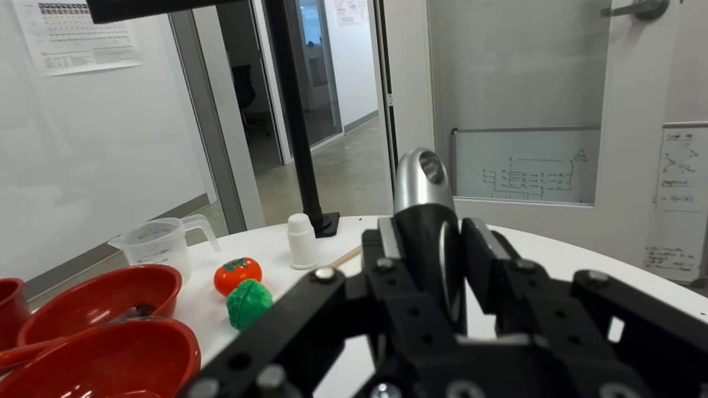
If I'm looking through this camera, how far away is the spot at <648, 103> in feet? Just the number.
4
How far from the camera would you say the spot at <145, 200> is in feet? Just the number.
8
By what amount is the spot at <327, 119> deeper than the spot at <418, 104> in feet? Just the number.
9
